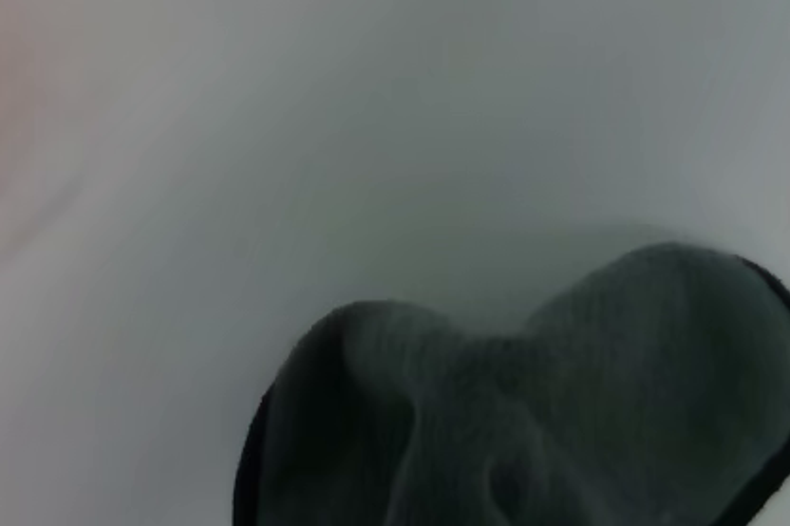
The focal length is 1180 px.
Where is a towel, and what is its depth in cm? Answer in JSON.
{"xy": [515, 502], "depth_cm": 24.5}
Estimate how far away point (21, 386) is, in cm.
35.6
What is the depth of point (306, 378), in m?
0.34
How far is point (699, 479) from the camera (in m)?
0.31
